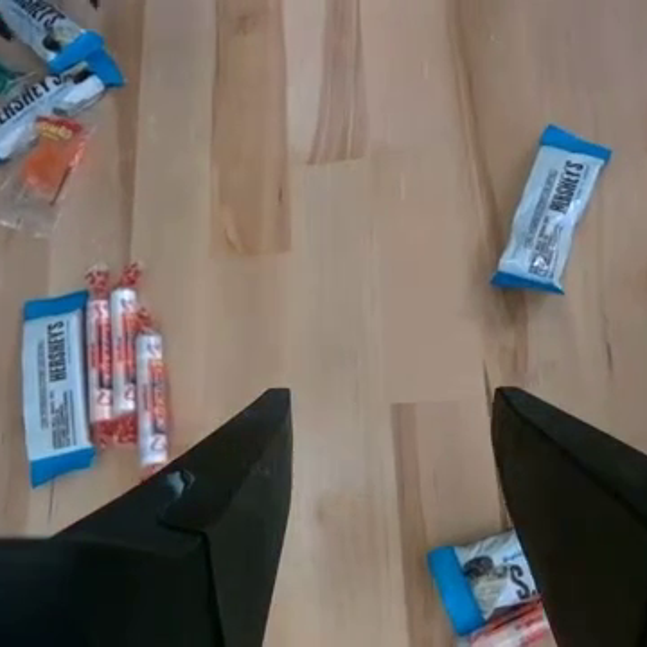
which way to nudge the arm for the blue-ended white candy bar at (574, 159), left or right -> right
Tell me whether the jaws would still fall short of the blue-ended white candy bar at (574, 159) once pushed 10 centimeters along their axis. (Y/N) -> Y.
